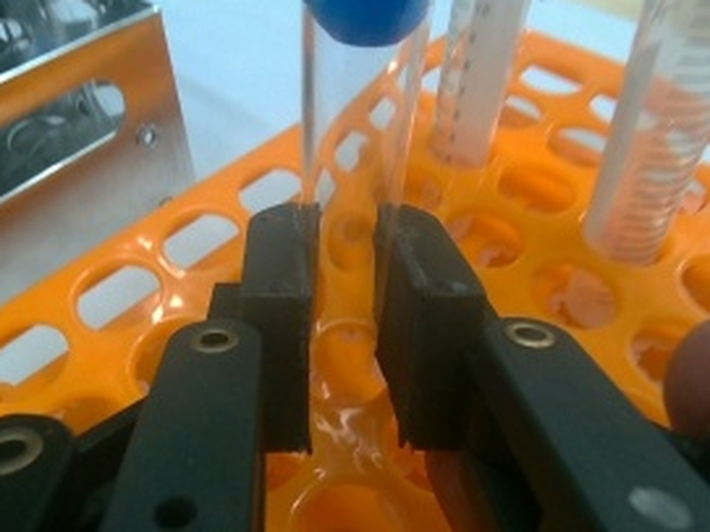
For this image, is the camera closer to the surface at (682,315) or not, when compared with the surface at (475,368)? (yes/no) No
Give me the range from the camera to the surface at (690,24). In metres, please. 0.090
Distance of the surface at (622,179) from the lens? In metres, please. 0.116
